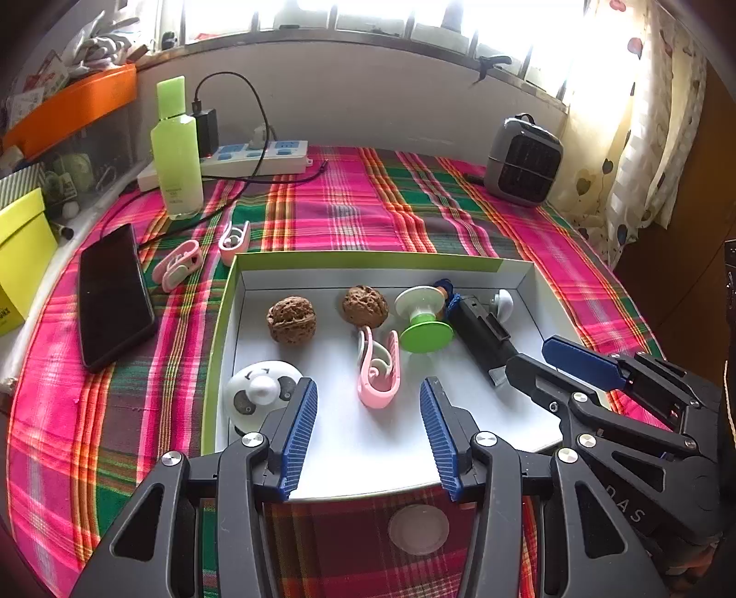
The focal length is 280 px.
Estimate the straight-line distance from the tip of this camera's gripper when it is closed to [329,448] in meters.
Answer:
0.043

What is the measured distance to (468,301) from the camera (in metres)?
0.192

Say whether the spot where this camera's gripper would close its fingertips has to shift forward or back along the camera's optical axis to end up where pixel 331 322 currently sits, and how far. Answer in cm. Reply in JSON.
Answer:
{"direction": "forward", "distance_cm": 5.7}

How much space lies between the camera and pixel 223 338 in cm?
14.1

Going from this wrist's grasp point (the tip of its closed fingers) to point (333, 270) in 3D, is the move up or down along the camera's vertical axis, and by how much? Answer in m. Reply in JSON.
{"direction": "up", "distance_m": 0.064}

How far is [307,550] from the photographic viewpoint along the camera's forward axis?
0.101 meters

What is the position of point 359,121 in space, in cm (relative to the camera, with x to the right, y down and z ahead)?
(-1.6, -36.0, 44.6)

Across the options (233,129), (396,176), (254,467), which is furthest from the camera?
(233,129)

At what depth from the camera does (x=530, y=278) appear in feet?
0.718

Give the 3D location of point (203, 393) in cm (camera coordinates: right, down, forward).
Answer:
(-9.8, 4.8, 14.3)

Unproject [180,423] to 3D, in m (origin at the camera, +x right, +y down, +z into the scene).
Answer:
(-0.108, 0.064, 0.128)

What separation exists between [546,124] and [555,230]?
375 mm

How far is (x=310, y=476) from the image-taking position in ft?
0.413

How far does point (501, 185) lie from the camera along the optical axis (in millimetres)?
354

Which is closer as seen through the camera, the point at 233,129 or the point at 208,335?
the point at 208,335

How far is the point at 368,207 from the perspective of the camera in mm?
288

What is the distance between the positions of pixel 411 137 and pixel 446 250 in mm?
368

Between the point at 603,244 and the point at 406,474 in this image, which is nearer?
the point at 406,474

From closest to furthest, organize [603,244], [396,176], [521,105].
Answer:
[396,176], [521,105], [603,244]

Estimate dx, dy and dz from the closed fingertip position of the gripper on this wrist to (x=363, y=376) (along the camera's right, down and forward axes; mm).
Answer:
(-2, -1, 17)

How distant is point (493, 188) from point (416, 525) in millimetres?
421

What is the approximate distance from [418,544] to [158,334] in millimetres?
206

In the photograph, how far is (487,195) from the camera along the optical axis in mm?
376

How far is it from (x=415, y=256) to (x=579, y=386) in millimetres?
135

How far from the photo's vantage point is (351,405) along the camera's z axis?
15.4 cm

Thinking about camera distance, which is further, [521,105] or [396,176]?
[521,105]

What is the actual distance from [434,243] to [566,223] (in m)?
0.322
